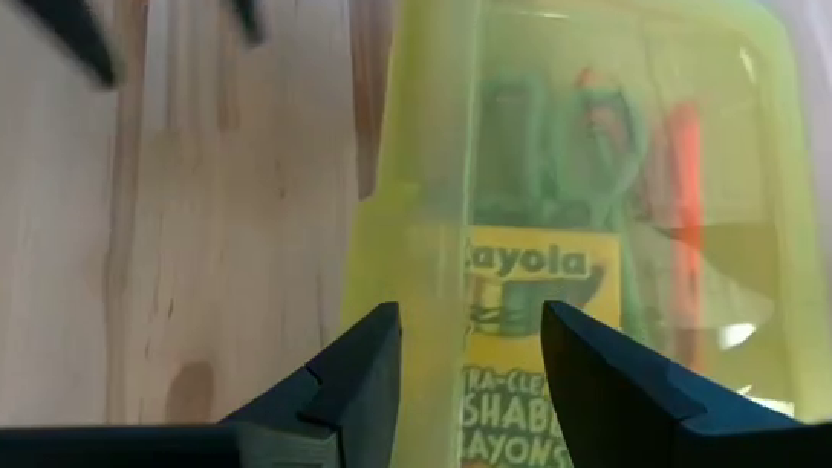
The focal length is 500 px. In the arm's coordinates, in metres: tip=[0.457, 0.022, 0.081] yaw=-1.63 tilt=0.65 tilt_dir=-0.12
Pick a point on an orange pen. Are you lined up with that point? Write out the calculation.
Orange pen: pixel (681, 167)
Going straight down, the gripper lands at: (444, 350)
Gap right in the image ≈ 0.105 m
Gap up in the image ≈ 0.078 m
Image right, in the arm's axes = (cos(yaw), sin(yaw)) = (cos(-1.63), sin(-1.63)) = (-0.059, -0.998)
Image up, in the arm's axes = (-sin(yaw), cos(yaw)) = (0.998, -0.059)
Move = gap right × image right + gap up × image up = 0.105 × (-0.059, -0.998) + 0.078 × (0.998, -0.059) = (0.072, -0.109) m
Target = tip + move = (0.457, 0.022) + (0.072, -0.109) = (0.529, -0.087) m
Length of the move = √(0.072² + (-0.109)²) = 0.131 m
Lined up (within 0.02 m)? 0.131 ≥ 0.02, so no
